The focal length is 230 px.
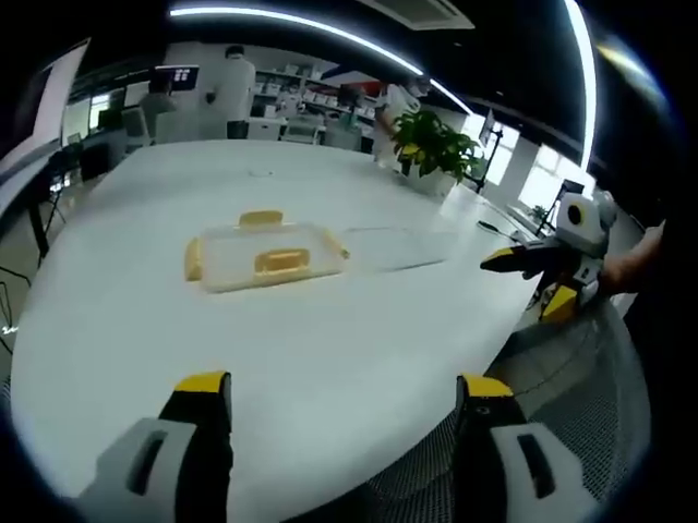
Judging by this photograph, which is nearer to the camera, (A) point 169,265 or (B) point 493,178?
(A) point 169,265

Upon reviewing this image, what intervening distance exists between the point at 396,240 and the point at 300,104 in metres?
4.871

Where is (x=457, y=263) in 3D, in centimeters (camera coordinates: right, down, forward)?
(21.8, -1.4, 41.4)

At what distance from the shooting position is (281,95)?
11.728 ft

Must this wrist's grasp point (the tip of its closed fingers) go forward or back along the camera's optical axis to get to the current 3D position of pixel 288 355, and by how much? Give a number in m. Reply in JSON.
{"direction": "forward", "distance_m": 0.055}

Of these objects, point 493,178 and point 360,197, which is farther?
point 493,178

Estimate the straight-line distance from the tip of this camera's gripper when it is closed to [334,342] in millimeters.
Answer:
81

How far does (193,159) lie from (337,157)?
0.598 m

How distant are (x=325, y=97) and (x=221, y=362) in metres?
5.164

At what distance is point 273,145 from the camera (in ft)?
2.769

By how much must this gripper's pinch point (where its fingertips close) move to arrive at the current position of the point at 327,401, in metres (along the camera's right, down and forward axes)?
(-0.012, 0.051, 0.033)

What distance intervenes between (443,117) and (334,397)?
21.844ft

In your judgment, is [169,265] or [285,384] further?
[169,265]

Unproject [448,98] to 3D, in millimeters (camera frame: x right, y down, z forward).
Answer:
(2589, -4326, 4174)

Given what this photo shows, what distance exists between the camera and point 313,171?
2.049ft

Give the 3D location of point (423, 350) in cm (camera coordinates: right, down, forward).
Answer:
(8.2, 8.5, 22.4)

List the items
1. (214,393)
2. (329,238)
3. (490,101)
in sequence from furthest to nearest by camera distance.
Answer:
(490,101)
(329,238)
(214,393)

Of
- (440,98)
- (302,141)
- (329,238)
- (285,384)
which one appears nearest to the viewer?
(285,384)

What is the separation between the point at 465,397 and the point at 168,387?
193 millimetres

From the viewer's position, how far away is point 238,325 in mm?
186

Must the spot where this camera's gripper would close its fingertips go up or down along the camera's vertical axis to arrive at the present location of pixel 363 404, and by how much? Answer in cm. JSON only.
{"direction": "down", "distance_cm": 5.7}

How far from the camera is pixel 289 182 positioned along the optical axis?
0.504 m

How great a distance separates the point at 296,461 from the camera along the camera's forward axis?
113 mm

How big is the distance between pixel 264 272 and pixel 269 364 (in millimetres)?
96

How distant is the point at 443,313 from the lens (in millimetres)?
281

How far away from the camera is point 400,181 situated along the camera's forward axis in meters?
0.857

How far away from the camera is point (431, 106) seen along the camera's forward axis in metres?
4.829
